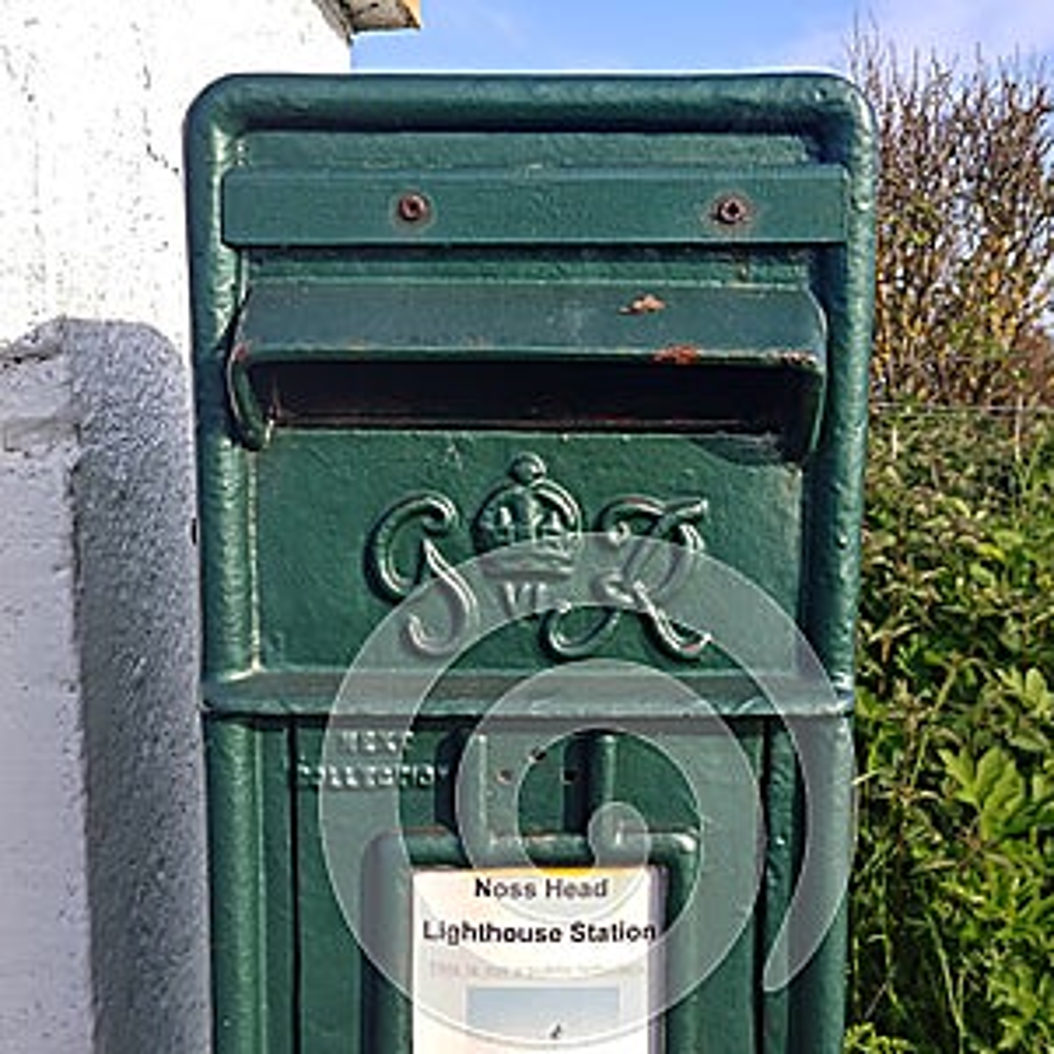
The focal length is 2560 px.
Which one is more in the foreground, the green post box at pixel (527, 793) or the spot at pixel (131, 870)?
the green post box at pixel (527, 793)
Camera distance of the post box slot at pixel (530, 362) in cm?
87.8 cm
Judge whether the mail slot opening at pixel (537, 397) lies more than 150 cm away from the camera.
no
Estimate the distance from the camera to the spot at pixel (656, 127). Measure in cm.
89.0 cm
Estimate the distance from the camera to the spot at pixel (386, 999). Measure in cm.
93.2 cm
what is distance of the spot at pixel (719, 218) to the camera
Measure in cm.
88.0 cm
